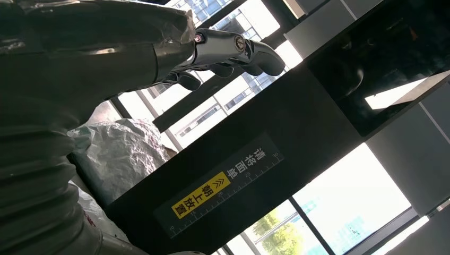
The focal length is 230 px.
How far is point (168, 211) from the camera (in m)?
0.290
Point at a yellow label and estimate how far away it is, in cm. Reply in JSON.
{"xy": [214, 185], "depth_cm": 28.7}
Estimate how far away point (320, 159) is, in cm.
27.8
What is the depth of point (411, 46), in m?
0.276
